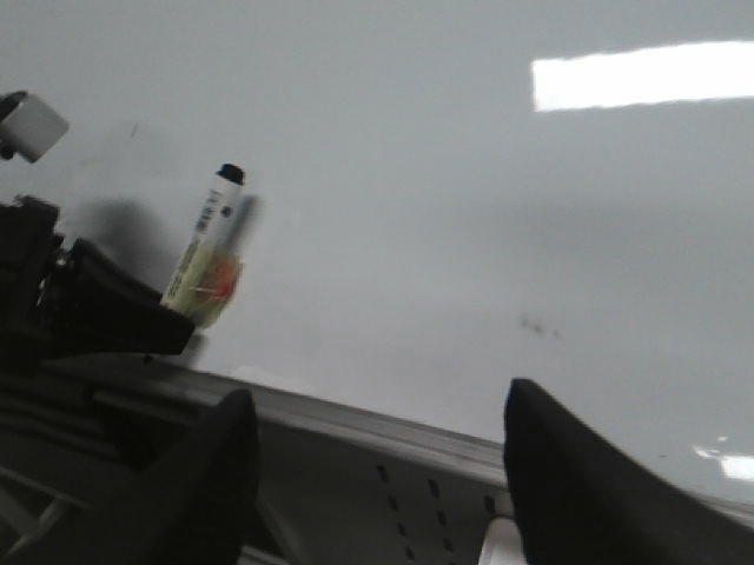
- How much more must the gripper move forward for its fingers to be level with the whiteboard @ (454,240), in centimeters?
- About 18.2 cm.
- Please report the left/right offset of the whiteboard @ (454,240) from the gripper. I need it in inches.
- Right 1.5 in.
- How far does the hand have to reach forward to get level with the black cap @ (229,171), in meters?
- About 0.238 m.
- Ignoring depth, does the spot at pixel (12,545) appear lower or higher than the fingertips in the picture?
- Lower.
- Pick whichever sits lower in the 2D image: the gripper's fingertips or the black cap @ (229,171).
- The gripper's fingertips.
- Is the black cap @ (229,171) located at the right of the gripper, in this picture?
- No.
